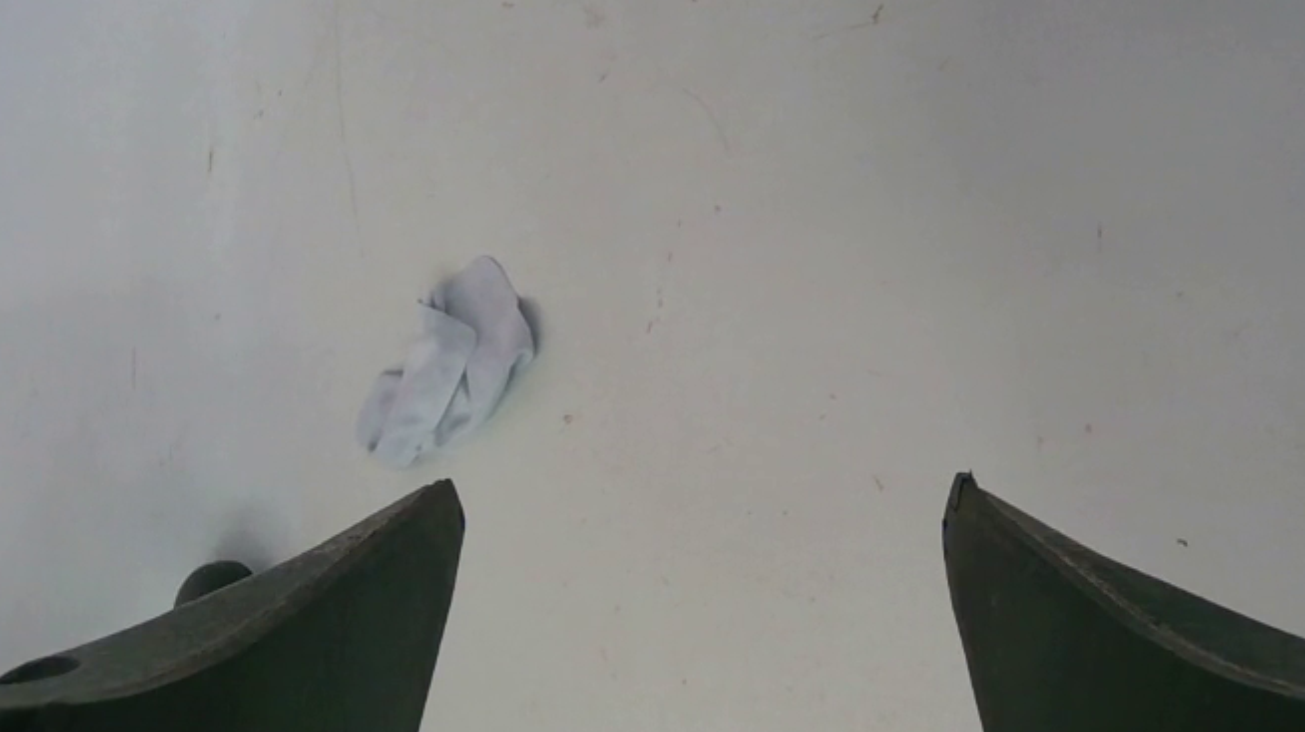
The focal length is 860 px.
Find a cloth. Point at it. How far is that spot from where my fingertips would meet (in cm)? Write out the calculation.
Where the fingertips would meet: pixel (698, 505), depth ≈ 14.9 cm
Cloth: pixel (434, 397), depth ≈ 40.7 cm
Ahead = object depth − fingertip depth = 40.7 − 14.9 = 25.8 cm
Right of the fingertips ≈ -12.8 cm
Down from the fingertips ≈ -2.1 cm
Distance = √(ahead² + right² + down²) = √(25.8² + (-12.8)² + (-2.1)²) = 28.9 cm
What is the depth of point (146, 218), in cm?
55.1
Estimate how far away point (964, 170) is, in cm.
31.8
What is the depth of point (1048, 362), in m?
0.300
